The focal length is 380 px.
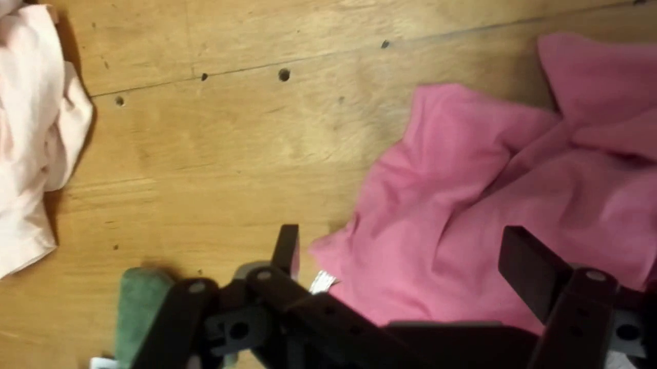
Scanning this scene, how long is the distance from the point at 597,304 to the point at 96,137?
0.387 m

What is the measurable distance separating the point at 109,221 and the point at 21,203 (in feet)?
0.239

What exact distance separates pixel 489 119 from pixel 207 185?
0.727ft

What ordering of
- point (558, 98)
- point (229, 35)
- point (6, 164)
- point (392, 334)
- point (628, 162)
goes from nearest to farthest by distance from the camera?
1. point (392, 334)
2. point (628, 162)
3. point (558, 98)
4. point (229, 35)
5. point (6, 164)

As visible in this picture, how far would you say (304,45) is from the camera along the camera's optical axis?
0.906ft

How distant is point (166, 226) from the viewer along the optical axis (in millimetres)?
334

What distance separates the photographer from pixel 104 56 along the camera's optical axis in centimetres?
33.4

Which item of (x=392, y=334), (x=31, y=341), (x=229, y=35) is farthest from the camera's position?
(x=31, y=341)

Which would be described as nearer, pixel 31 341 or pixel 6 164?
pixel 6 164

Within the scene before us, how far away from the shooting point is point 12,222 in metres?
0.347

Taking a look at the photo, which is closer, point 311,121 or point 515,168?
point 515,168

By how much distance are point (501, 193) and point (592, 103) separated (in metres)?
0.068

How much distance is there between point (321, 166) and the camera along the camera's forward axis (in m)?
0.283

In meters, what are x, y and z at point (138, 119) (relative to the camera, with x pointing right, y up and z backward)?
(-0.168, 0.059, -0.330)

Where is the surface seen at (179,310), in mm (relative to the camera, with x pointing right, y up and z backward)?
(-39, -32, -98)

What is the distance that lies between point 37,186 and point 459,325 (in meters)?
0.384

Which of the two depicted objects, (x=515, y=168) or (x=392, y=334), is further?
(x=515, y=168)

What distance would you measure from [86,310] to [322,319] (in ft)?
1.263

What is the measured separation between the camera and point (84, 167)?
1.167ft

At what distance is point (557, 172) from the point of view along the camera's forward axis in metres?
0.202

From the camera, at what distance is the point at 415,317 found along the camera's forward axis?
256 mm

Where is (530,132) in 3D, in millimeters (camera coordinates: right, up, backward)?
(120, 33, -227)

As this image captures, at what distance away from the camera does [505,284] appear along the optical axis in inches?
8.71
